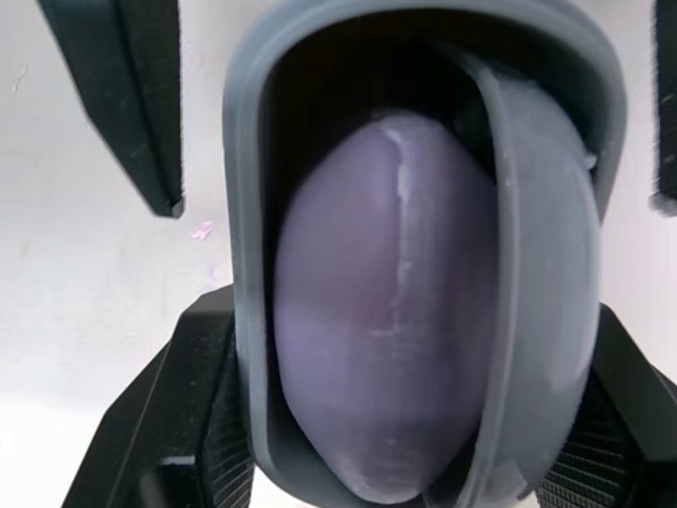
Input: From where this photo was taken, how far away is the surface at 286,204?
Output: 61mm.
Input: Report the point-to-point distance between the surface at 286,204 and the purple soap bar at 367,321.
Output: 16mm.
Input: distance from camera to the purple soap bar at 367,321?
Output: 54mm.
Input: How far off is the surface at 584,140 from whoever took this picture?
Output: 62mm.
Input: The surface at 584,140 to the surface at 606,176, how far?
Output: 6mm.
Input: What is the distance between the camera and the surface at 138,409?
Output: 60mm.
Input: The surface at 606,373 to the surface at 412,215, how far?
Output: 32mm.
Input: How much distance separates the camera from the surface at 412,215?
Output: 52mm.
